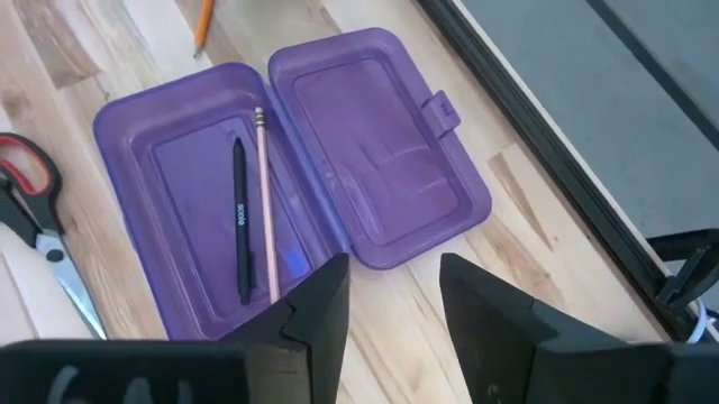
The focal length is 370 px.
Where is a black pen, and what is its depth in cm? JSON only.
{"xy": [238, 152], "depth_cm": 32.4}
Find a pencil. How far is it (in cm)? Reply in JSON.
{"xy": [273, 282], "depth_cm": 29.5}
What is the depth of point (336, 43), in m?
0.35
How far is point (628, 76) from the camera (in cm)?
147.9
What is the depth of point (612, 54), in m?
1.50
